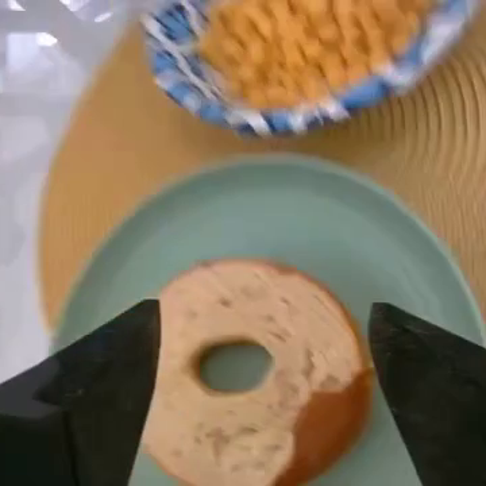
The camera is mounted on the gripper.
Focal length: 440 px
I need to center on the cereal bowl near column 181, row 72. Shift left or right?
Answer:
The cereal bowl near column 181, row 72? left.
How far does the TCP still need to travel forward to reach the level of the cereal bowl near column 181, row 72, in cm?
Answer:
Roughly 16.7 centimetres ahead of the tips.
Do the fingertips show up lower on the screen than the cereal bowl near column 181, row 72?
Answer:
Yes.
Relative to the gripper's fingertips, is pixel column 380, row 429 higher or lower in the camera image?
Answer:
Pixel column 380, row 429 is lower in the camera image.
